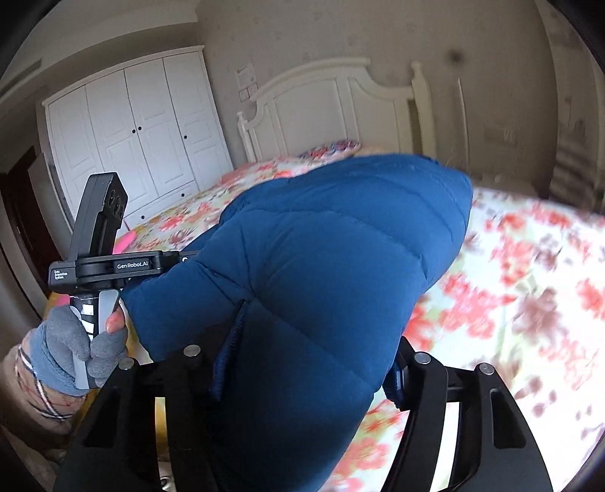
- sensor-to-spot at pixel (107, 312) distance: 0.159 m
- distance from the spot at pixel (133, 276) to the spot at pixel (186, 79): 2.375 m
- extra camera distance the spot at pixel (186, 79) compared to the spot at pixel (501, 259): 1.349 m
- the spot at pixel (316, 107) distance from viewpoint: 1.241 m
